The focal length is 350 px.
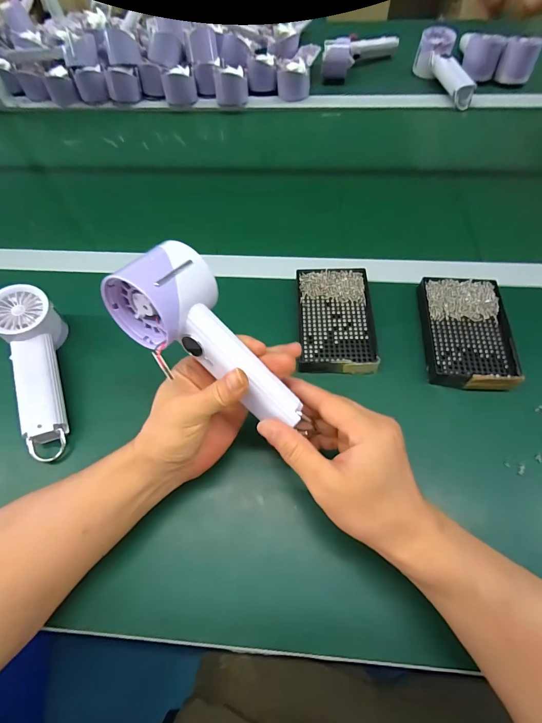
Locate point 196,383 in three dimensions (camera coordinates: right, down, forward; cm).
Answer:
(-6.4, 1.9, 29.7)

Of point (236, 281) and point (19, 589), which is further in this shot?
point (236, 281)

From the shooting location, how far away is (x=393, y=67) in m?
0.769

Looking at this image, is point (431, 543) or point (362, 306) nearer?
point (431, 543)

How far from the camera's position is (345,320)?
0.418 m

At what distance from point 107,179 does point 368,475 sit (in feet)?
3.242

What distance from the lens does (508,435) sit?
1.184ft

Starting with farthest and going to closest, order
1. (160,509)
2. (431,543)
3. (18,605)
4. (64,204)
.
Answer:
(64,204) → (160,509) → (18,605) → (431,543)

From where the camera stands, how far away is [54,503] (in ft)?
0.899

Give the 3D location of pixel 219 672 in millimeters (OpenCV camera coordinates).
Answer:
(-58, 353, 394)

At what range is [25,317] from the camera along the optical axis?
385 millimetres

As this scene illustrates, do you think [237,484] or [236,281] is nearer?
[237,484]

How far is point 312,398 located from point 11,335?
0.337m

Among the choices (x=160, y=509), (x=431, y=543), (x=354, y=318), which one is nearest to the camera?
(x=431, y=543)

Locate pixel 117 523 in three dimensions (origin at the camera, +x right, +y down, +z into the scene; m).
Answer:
(-0.126, 0.134, 0.287)

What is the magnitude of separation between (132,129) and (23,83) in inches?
8.43

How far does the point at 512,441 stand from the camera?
1.171 feet

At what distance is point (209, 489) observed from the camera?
340 mm

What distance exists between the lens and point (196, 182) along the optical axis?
901 millimetres

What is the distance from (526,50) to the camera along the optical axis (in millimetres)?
650

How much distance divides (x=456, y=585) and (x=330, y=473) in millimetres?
105

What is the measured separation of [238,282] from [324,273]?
0.363 ft

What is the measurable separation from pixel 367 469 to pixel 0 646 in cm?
29.9
